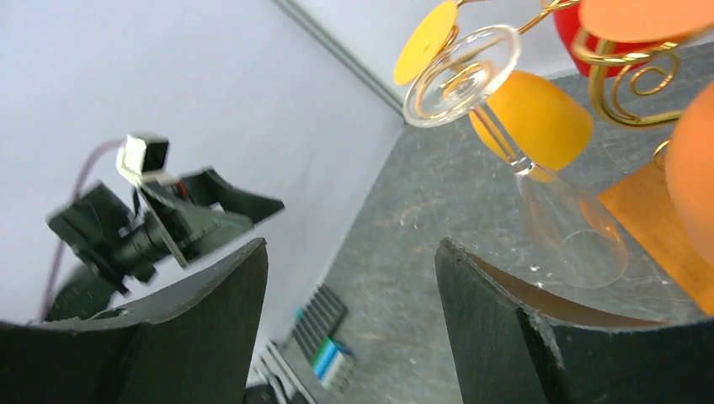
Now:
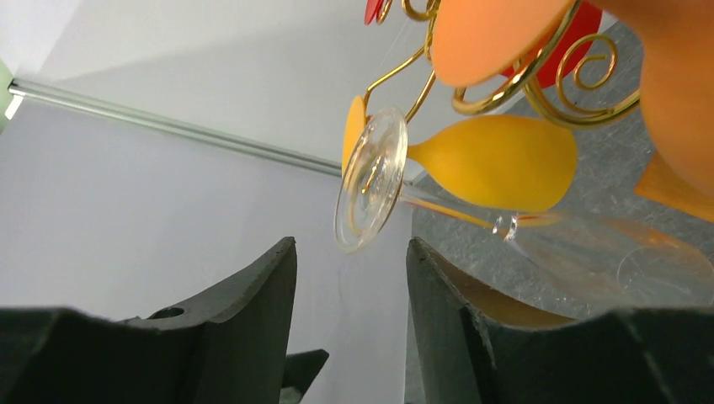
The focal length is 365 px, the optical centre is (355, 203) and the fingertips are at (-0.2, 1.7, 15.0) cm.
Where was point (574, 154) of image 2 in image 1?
[585, 142]
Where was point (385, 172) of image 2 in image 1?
[475, 79]
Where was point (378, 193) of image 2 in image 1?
[459, 92]
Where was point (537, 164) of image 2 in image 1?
[555, 136]
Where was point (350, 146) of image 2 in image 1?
[422, 44]
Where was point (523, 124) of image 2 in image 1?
[561, 99]
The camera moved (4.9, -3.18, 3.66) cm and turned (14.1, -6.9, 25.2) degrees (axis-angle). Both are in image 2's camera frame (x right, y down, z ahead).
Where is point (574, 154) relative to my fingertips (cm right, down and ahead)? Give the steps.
Match in image 1: (585, 142)
Lens distortion: small
Without the rotation = (585, 142) rotated by (-14.1, 6.9, -25.2) degrees = (606, 123)
Shift in x = 606 - 574 = 32 px
Pixels from centre = 606 - 355 = 251 px
Depth = (focal length · move right - pixels from centre · move ahead) / shift = (365 · 4.9 - 251 · 3.66) / 32 = (1788.5 - 918.66) / 32 = 869.84 / 32 = 27.2 cm
Right of the camera ≈ 16.5 cm
Down from the camera ≈ -3.7 cm
Offset = (right, down, depth) - fingertips = (16.5, -3.7, 27.2) - (-0.2, 1.7, 15.0) = (16.7, -5.4, 12.2) cm
Between the fingers? no
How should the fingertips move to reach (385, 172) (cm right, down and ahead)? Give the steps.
Match in image 1: (475, 79)
Lens distortion: small
Without the rotation = (475, 79) rotated by (-14.1, 6.9, -25.2) degrees = (470, 121)
Shift in x = 470 - 385 = 85 px
Pixels from centre = 470 - 355 = 115 px
Depth = (focal length · move right - pixels from centre · move ahead) / shift = (365 · 4.9 - 115 · 3.66) / 85 = (1788.5 - 420.9) / 85 = 1367.6 / 85 = 16.1 cm
Right of the camera = (x - centre x) · depth / focal length = (385 - 355) · 16.1 / 365 = 1.3 cm
Down from the camera = (y - centre y) · depth / focal length = (172 - 203) · 16.1 / 365 = -1.4 cm
Offset = (right, down, depth) - fingertips = (1.3, -1.4, 16.1) - (-0.2, 1.7, 15.0) = (1.5, -3.1, 1.1) cm
Between the fingers? no
